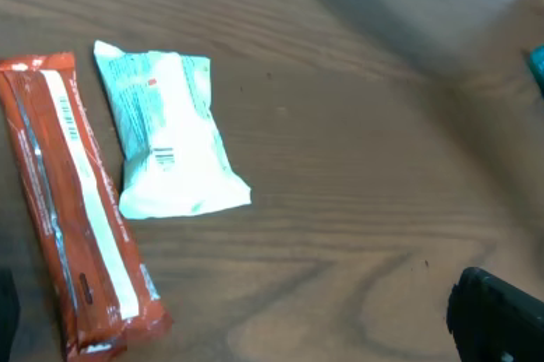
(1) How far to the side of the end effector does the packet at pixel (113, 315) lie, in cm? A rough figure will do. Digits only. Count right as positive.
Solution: -5
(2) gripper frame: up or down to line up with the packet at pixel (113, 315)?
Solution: down
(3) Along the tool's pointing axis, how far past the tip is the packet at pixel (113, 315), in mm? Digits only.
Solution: 80
